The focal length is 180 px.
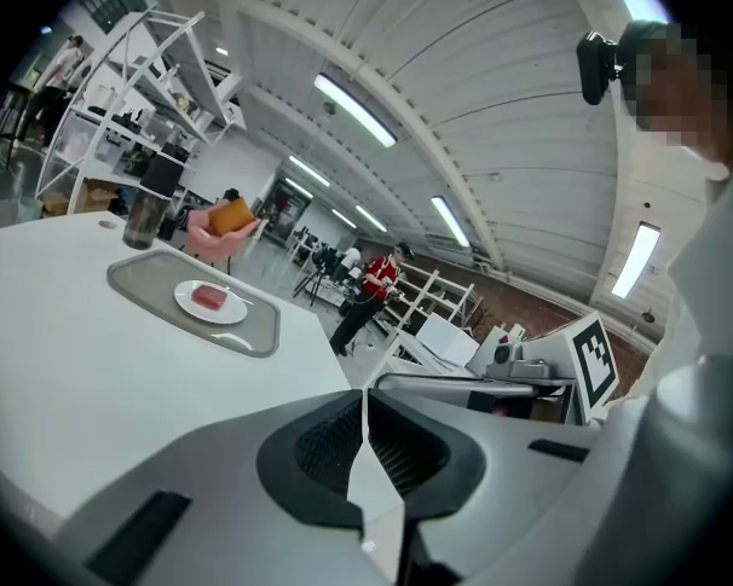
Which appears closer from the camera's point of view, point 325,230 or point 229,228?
point 229,228

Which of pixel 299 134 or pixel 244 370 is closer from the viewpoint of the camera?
pixel 244 370

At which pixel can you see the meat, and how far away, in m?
(207, 299), 0.295 m

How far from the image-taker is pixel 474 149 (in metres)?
1.652

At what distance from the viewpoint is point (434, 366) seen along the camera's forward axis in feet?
3.441

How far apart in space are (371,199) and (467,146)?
10.422 ft

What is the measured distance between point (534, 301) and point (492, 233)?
1.534 m

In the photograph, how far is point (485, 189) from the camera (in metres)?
2.109

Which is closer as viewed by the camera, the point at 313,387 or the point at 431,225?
the point at 313,387

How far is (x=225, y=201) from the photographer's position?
1884mm

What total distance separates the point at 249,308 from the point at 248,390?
245 mm

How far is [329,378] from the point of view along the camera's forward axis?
14.55 inches

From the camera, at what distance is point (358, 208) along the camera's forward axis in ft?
15.409

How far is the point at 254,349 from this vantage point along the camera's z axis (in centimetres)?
29.3

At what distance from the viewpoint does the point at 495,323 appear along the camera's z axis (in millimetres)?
3095

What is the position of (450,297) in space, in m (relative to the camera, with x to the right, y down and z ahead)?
(1.870, 0.103, 3.851)

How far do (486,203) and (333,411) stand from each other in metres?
3.236

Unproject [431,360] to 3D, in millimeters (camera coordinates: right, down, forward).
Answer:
(426, 446, 1121)
